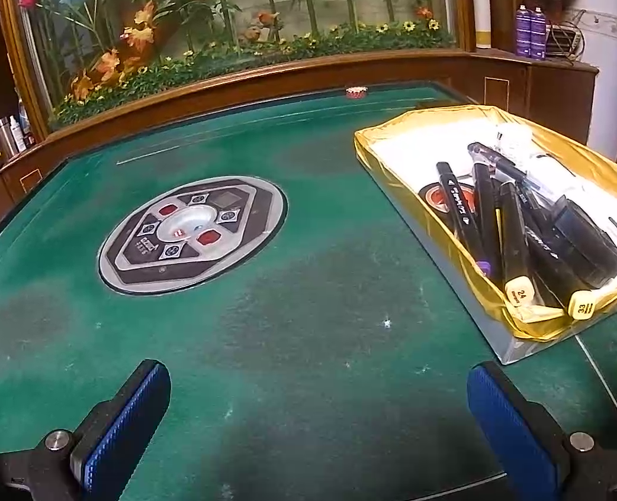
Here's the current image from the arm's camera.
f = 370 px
How much distance separates the camera from point (499, 106)? Tell me briefly.
Answer: Approximately 124.2 centimetres.
Does the round control panel located at (193, 235) appear deeper in the image than the green table located at (300, 321)?
Answer: Yes.
Report the point-to-point distance between the green table located at (300, 321) and the round control panel located at (193, 235). Tell me briefly.
Answer: Looks like 15.1 centimetres.
Verify: point (561, 265) has smaller depth from the camera than point (432, 195).
Answer: Yes.
I'm trying to figure out how much farther back point (462, 162) is than point (31, 371). Any idea? Tell me briefly.
Answer: 13.1 centimetres.
depth from camera for point (158, 226)
Tell me briefly.
Answer: About 34.5 centimetres from the camera.
In three-dimensional space, how far apart are point (158, 226) and point (31, 371)? Tell me briefly.
Answer: ~19.0 centimetres
